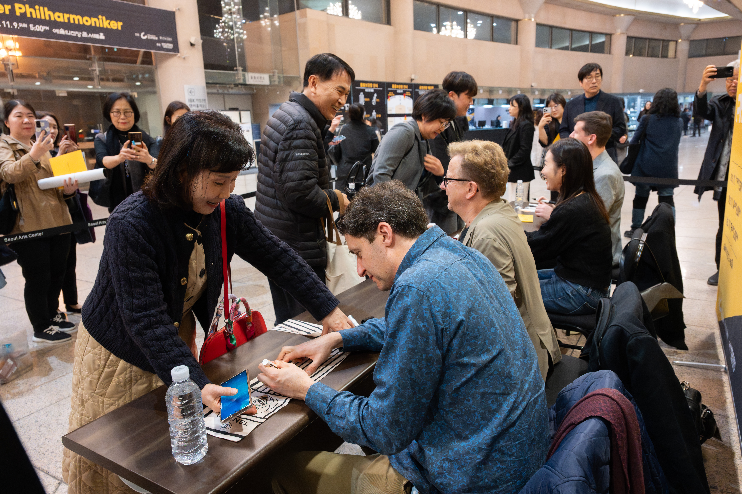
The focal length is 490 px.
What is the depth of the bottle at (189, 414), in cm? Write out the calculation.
Edge pixels: (179, 365), (191, 464)
Actual span ≈ 18.7 cm
Span in pixels = √((191 - 179)² + (464 - 365)²) = 100 px
Distance from the camera = focal length · actual span / span in pixels = 490 · 18.7 / 100 = 91.6 cm
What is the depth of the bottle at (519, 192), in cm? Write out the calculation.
Edge pixels: (518, 179), (518, 209)
Actual span ≈ 21.1 cm
Span in pixels = 209 - 179 = 30 px
Distance from the camera = focal length · actual span / span in pixels = 490 · 21.1 / 30 = 344.6 cm
